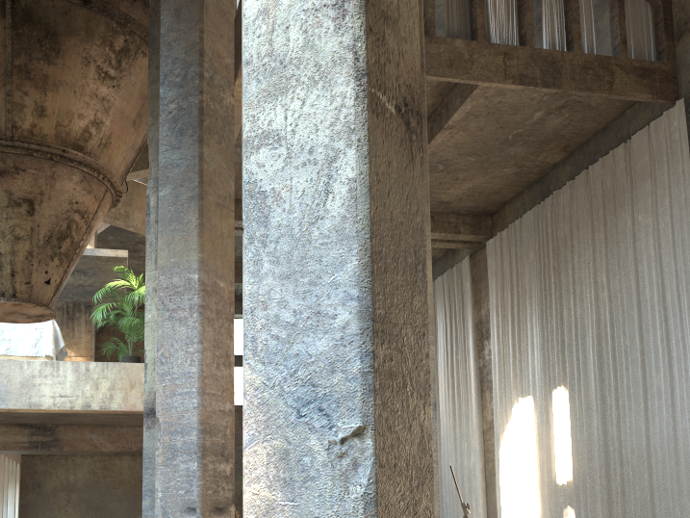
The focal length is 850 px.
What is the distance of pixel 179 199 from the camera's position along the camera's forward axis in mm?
4784

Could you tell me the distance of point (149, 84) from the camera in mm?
7052

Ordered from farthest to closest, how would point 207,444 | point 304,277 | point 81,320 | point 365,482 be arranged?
point 81,320
point 207,444
point 304,277
point 365,482

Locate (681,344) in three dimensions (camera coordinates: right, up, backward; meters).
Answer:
(5.62, -1.45, -14.51)

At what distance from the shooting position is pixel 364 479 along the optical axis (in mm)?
1642

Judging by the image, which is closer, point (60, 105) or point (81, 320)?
point (60, 105)

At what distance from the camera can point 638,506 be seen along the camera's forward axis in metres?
15.1

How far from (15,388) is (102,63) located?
597cm

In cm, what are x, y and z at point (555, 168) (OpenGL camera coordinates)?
(462, 191, -1958)

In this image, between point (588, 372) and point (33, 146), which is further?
point (588, 372)

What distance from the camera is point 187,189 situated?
4.77 m

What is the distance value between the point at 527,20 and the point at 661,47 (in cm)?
259

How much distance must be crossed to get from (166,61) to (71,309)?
20.5m

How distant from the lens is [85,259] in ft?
47.2

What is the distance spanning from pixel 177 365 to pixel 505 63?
11.6 metres

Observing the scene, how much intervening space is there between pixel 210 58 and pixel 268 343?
3.51 m

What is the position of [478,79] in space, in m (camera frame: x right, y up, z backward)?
(2.16, 2.87, -14.68)

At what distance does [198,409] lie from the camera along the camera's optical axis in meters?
4.37

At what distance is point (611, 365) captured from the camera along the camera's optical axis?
16.4m

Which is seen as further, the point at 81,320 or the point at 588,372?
the point at 81,320

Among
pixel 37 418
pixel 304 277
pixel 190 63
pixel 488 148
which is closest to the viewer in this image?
pixel 304 277

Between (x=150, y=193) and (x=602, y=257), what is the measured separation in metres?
12.2

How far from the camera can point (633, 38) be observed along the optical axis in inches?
638
